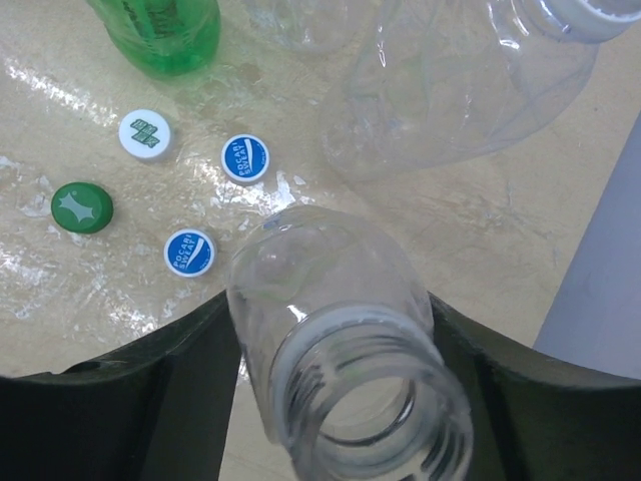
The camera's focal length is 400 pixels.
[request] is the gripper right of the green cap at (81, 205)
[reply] yes
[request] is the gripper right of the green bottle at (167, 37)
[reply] yes
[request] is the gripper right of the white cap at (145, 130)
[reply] yes
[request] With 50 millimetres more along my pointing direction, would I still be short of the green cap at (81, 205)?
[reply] yes
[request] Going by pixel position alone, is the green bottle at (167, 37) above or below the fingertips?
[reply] above
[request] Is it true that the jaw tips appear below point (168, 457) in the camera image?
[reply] no
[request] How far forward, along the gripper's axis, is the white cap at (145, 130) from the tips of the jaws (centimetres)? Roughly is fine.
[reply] about 12 centimetres
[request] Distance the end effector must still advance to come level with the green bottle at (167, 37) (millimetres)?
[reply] about 109 millimetres
